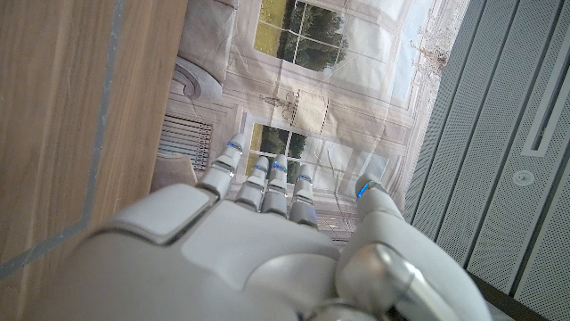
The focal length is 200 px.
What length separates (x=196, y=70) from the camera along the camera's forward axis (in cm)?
56.4

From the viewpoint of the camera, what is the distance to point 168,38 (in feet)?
1.509

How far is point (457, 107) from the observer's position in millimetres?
1357

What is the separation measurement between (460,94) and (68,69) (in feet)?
6.089

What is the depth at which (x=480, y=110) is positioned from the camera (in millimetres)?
1226

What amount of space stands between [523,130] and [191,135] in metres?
1.568

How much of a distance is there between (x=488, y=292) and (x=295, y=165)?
1.210 meters

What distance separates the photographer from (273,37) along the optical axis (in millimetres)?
586

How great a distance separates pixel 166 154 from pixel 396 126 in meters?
0.761

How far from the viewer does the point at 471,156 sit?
3.995 feet

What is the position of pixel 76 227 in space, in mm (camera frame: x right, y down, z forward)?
(-325, 85, 303)

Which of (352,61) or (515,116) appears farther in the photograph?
(515,116)

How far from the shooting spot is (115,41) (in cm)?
29.4

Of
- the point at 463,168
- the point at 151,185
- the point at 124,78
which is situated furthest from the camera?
the point at 463,168

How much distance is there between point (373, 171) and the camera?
0.738 metres

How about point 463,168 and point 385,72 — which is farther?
point 463,168

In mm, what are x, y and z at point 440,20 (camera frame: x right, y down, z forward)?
(527, -473, 688)

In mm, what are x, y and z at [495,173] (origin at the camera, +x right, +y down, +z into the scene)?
(1141, 30, 1092)

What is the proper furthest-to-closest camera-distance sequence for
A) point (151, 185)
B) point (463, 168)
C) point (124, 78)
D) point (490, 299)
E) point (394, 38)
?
1. point (463, 168)
2. point (490, 299)
3. point (394, 38)
4. point (151, 185)
5. point (124, 78)

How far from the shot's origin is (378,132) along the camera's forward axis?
2.270 ft

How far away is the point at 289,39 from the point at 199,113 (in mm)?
338

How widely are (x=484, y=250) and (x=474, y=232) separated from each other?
3.58 inches

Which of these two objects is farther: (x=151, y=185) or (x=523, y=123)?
(x=523, y=123)
